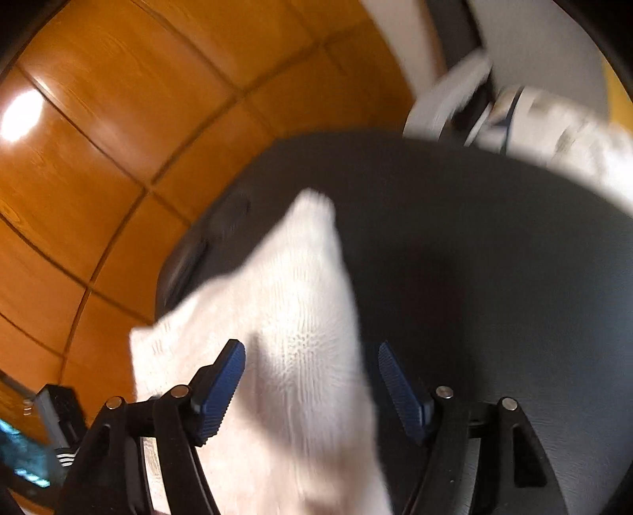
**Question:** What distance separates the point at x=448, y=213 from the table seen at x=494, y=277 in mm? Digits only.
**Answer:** 62

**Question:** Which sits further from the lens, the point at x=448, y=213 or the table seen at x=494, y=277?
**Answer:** point at x=448, y=213

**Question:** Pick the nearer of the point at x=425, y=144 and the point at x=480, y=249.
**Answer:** point at x=480, y=249

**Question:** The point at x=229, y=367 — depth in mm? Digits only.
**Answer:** 98

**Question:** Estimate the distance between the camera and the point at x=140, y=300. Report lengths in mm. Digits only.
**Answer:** 551

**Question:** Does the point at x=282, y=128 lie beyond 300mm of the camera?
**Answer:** Yep

